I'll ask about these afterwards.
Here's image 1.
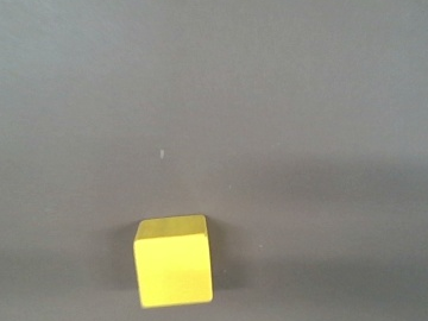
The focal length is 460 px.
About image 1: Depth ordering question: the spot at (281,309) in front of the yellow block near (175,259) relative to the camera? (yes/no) No
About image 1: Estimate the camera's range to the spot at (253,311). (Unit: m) 0.362 metres
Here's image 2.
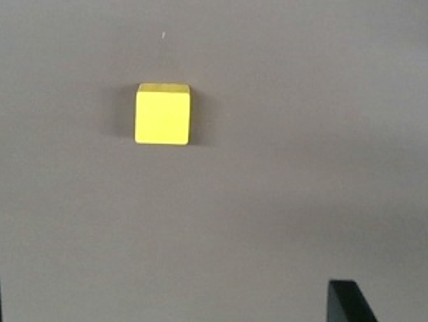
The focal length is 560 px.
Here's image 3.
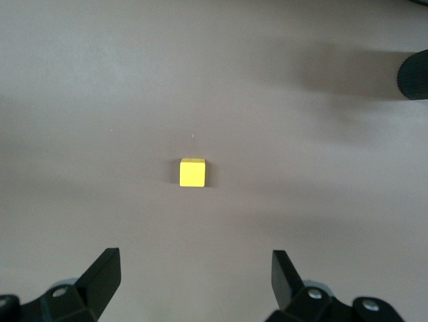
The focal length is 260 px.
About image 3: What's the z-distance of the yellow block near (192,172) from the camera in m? 0.517 metres
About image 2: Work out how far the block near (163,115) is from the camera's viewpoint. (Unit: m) 0.515 metres
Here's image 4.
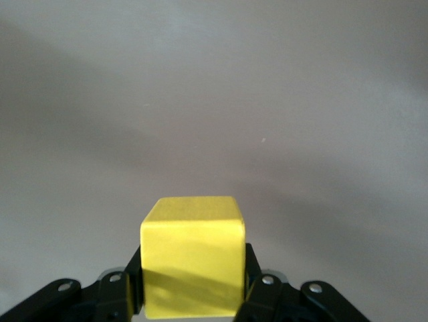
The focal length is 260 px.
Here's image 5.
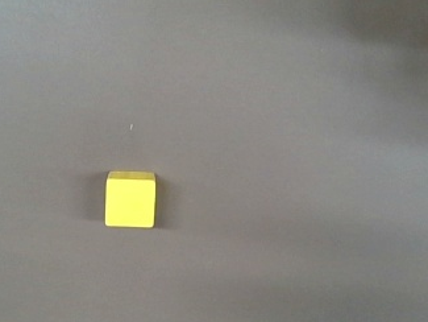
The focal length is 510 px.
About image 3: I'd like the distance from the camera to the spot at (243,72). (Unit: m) 0.529 metres
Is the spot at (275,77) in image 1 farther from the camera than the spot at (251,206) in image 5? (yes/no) No
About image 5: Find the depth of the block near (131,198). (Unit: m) 0.509 metres
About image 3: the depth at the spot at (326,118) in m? 0.547 metres
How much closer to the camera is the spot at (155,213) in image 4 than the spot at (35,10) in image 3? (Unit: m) 0.369 metres
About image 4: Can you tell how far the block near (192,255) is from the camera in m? 0.123 metres
